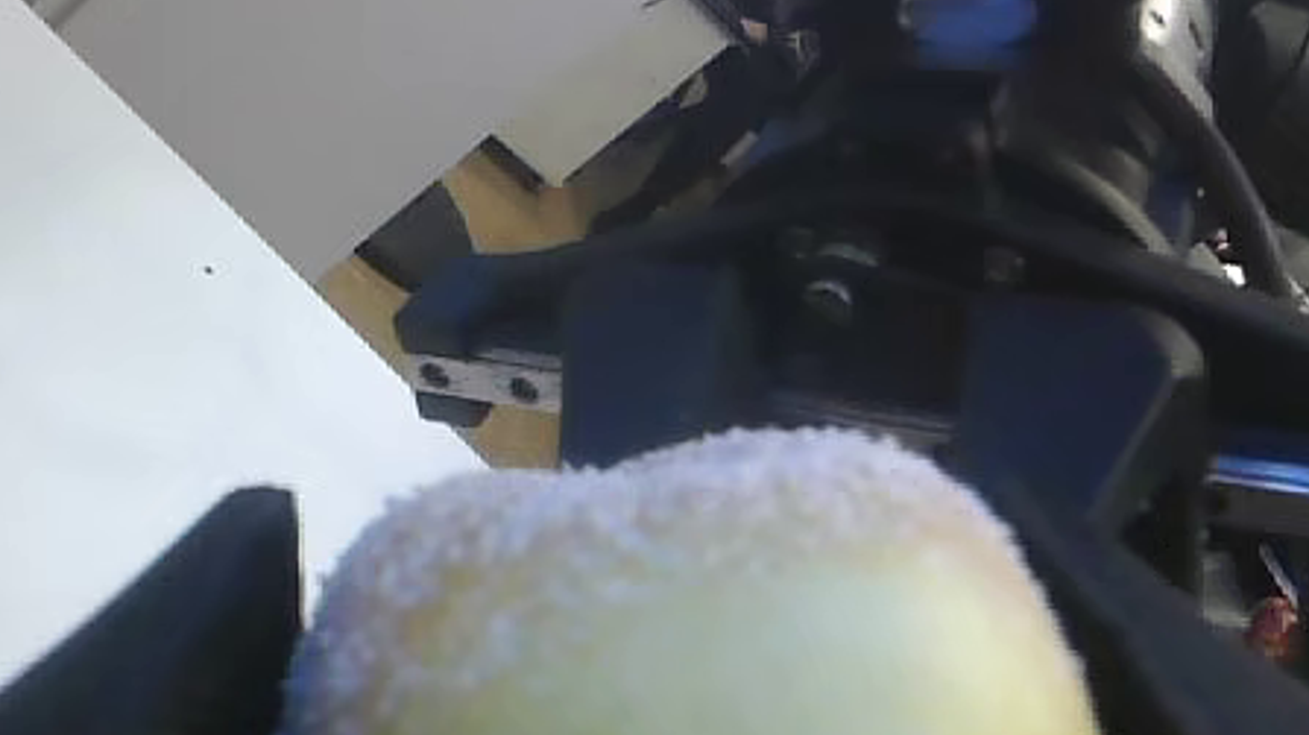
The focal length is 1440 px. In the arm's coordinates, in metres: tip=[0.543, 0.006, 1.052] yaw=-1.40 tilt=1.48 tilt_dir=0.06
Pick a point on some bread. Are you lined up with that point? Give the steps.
Bread: pixel (736, 695)
Spot straight below the gripper: below the image
Offset right in the image ≈ -0.019 m
Offset up in the image ≈ -0.038 m (as if seen from straight overhead; perspective puts the point's pixel above the landing spot)
Image right, in the arm's axes = (cos(yaw), sin(yaw)) = (cos(-1.40), sin(-1.40)) = (0.170, -0.985)
Image up, in the arm's axes = (-sin(yaw), cos(yaw)) = (0.985, 0.170)
Move = offset right * image right + offset up * image up = -0.019 * (0.170, -0.985) + (-0.038) * (0.985, 0.170) = (-0.041, 0.012) m
Goal = tip + move = (0.543, 0.006) + (-0.041, 0.012) = (0.502, 0.018) m
Distance to move = sqrt((-0.041)^2 + 0.012^2) = 0.043 m
Lined up (within 0.02 m)? 0.043 >= 0.02, so no
